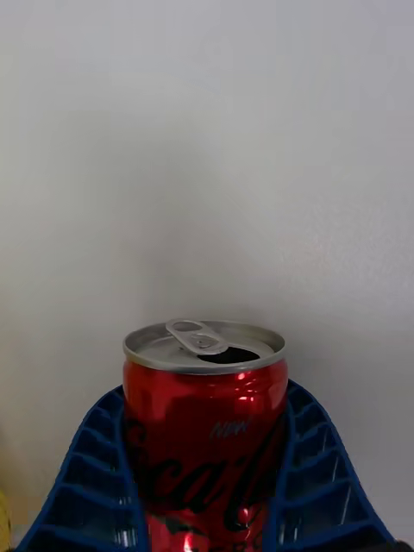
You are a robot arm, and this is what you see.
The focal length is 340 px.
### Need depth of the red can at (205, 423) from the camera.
97 mm.

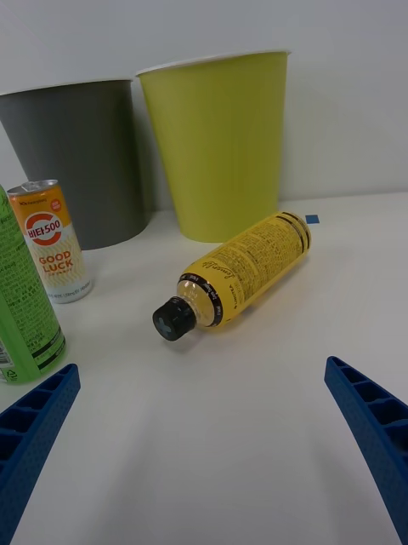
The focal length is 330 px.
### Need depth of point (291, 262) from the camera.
352 mm.

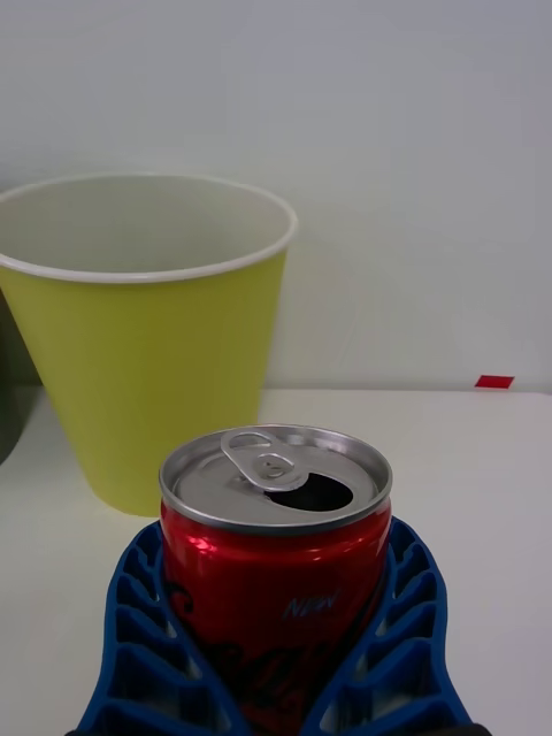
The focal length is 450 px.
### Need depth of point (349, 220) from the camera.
403 mm.

